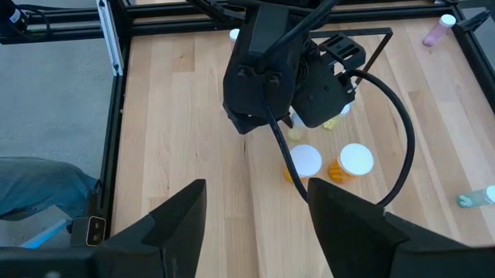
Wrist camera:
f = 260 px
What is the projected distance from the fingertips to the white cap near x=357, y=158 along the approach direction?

About 23.1 centimetres

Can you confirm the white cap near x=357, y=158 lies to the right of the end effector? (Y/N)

Y

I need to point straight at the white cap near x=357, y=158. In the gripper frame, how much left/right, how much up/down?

Right 15.6 centimetres, down 8.5 centimetres

